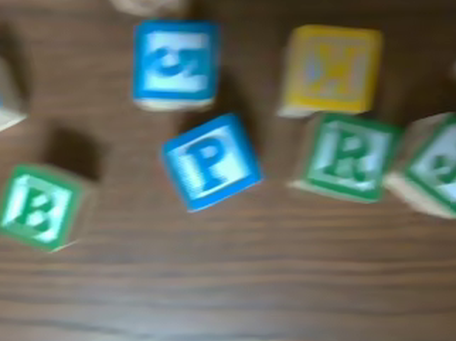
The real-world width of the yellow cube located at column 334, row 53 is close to 3.4 cm.
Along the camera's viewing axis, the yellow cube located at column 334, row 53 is 17.3 cm out.
